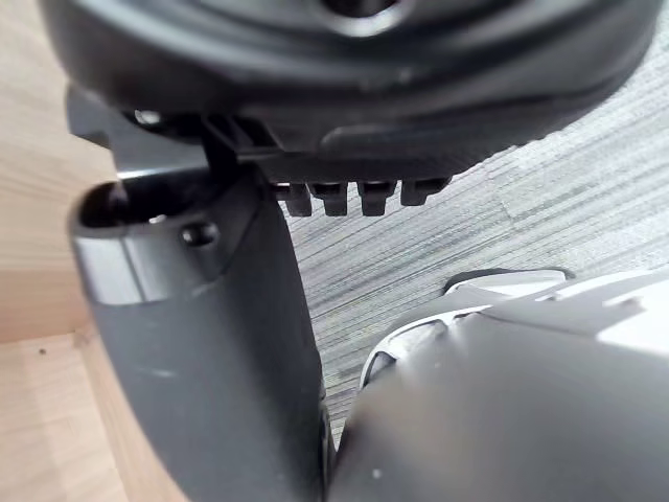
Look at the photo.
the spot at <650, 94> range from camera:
461 mm.
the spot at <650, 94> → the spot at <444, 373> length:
630 mm.
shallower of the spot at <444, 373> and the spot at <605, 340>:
The spot at <605, 340>.
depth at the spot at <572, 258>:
487 mm.
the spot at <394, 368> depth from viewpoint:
121 mm.
